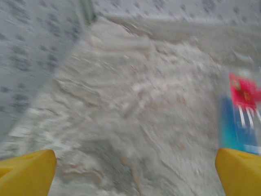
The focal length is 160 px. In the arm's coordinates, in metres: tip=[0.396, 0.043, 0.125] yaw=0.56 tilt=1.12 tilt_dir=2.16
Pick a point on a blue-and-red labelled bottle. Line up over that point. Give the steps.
Blue-and-red labelled bottle: at (238, 122)
Spot straight below the gripper: (140, 190)
Offset right in the picture ≈ 0.104 m
Offset up in the picture ≈ 0.051 m
Picture right, in the arm's axes = (cos(yaw), sin(yaw)) = (cos(0.56), sin(0.56)) = (0.847, 0.531)
Picture up, in the arm's axes = (-sin(yaw), cos(yaw)) = (-0.531, 0.847)
Move = offset right × picture right + offset up × picture up = 0.104 × (0.847, 0.531) + 0.051 × (-0.531, 0.847) = (0.061, 0.098) m
Target = tip + move = (0.396, 0.043) + (0.061, 0.098) = (0.457, 0.141) m
Distance to move = √(0.061² + 0.098²) = 0.115 m
Lined up to begin with (within 0.02 m)? 0.115 ≥ 0.02, so no
